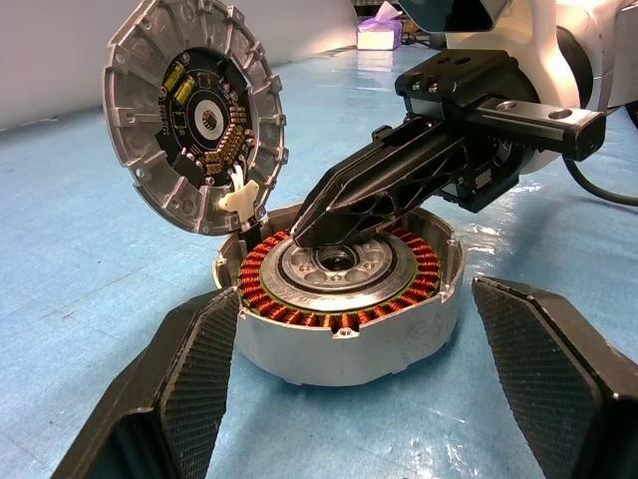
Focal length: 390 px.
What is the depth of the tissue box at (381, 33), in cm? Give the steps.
Real span ≈ 11.2 cm
Edge pixels: (358, 33), (401, 33)
Span in pixels = 401 − 358 = 43 px
Distance = focal length × real span / span in pixels = 390 × 11.2 / 43 = 101.6 cm
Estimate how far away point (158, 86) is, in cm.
12.7
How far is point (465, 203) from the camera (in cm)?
16.2
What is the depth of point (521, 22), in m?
0.136
